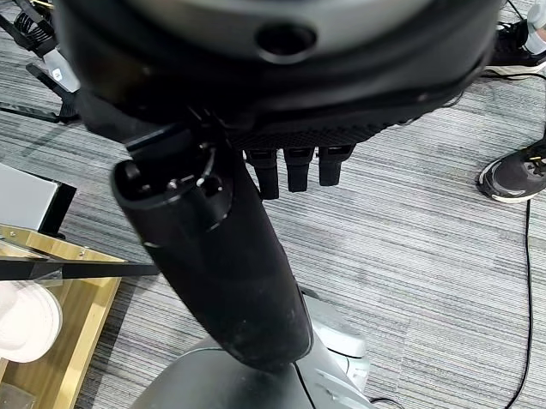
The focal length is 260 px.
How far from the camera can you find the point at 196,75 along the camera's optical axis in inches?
1.84

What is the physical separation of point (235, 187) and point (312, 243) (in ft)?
1.845

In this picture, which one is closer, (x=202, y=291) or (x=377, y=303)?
(x=202, y=291)

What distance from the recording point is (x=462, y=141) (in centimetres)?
64.1

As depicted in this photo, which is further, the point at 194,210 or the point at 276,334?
the point at 276,334

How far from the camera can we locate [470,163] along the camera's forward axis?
0.626 meters

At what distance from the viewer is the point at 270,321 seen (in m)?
0.094

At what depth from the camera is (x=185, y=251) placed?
0.221 feet

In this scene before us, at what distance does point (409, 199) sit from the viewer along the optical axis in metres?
0.619

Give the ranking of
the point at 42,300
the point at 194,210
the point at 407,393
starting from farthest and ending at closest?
the point at 407,393
the point at 42,300
the point at 194,210

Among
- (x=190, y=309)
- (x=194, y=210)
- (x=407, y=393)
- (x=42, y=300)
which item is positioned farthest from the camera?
(x=407, y=393)

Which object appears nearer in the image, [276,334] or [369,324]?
[276,334]

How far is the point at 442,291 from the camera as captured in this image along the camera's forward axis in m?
0.562

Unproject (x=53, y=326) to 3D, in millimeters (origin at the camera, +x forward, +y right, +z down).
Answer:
(322, -277, 154)

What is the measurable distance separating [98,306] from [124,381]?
20.3 cm

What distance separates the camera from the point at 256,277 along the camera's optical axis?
0.081 meters

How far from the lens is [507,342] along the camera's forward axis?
1.729 feet

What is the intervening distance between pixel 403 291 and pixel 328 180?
54.6 centimetres

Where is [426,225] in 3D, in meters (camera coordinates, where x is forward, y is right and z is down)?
(0.599, 0.351, 0.049)

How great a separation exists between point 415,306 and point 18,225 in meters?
0.861

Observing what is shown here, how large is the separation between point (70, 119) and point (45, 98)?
0.477 feet

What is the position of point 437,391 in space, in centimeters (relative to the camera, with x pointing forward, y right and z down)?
(51.9, 33.5, 38.2)

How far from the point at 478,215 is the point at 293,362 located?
65.8 cm
